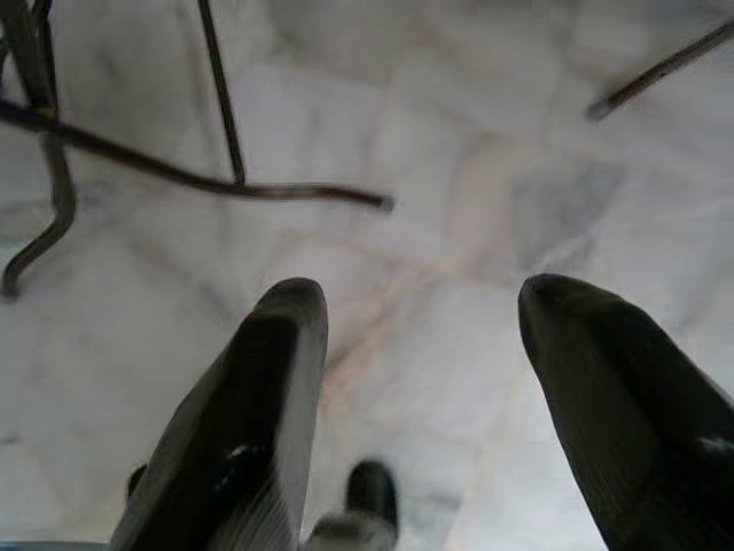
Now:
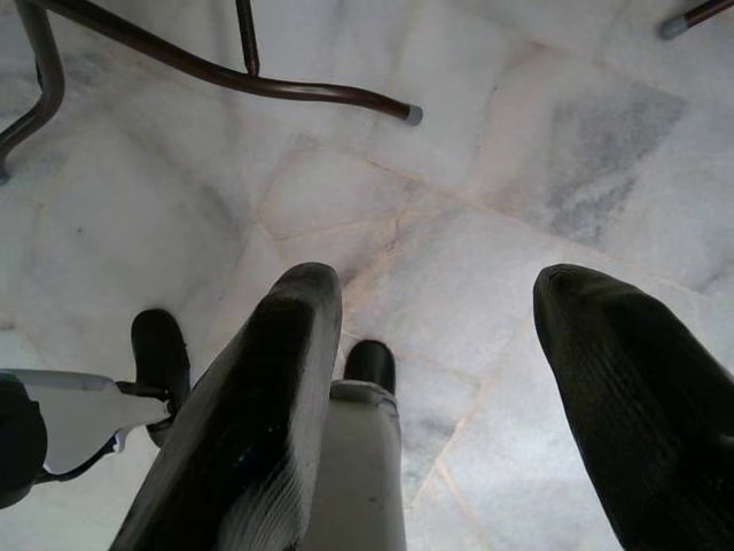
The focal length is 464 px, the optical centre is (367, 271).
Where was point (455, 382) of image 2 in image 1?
[457, 450]
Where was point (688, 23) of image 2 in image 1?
[612, 106]
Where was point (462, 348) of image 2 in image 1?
[459, 414]
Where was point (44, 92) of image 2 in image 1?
[58, 214]
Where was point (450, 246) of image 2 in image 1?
[434, 316]
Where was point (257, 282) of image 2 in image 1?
hidden
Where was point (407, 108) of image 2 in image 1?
[381, 198]
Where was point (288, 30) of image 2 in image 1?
[271, 144]
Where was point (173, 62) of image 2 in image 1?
[171, 178]
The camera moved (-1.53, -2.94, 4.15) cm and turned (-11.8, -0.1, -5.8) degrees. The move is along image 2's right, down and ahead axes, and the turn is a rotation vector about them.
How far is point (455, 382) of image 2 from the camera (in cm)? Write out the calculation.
Same point in image 1: (457, 450)
Lens distortion: small
With the camera's turn undone = (457, 450) rotated by (11.8, 0.1, 5.8) degrees = (440, 355)
Shift in y = 355 - 382 = -27 px
Pixels from centre = 355 - 271 = 84 px
Depth = (focal length * move down - pixels from centre * move ahead) / shift = (464 * (-2.94) - 84 * 4.15) / (-27) = (-1364.16 - 348.6) / (-27) = -1712.76 / (-27) = 63.4 cm
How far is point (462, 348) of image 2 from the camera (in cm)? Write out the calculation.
Same point in image 1: (459, 414)
Lens distortion: small
With the camera's turn undone = (459, 414) rotated by (11.8, 0.1, 5.8) degrees = (446, 323)
Shift in y = 323 - 348 = -25 px
Pixels from centre = 323 - 271 = 52 px
Depth = (focal length * move down - pixels from centre * move ahead) / shift = (464 * (-2.94) - 52 * 4.15) / (-25) = (-1364.16 - 215.8) / (-25) = -1579.96 / (-25) = 63.2 cm
